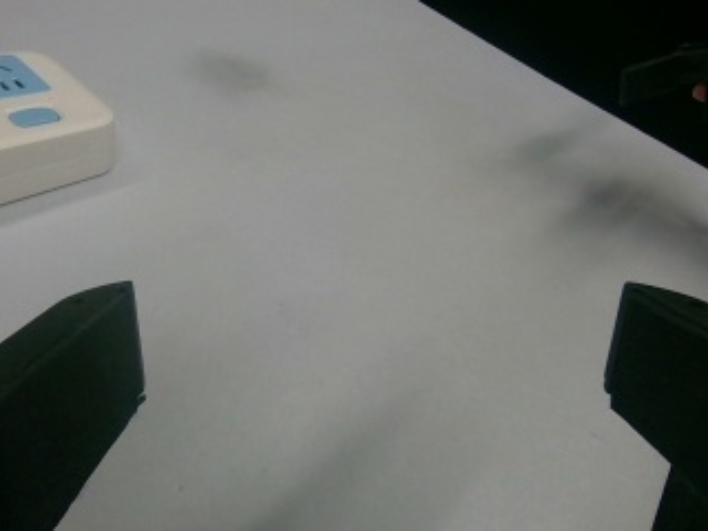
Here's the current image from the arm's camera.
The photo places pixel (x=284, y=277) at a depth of 218 mm.
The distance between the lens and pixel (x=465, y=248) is 278 mm.
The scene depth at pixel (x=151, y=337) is 174 mm.
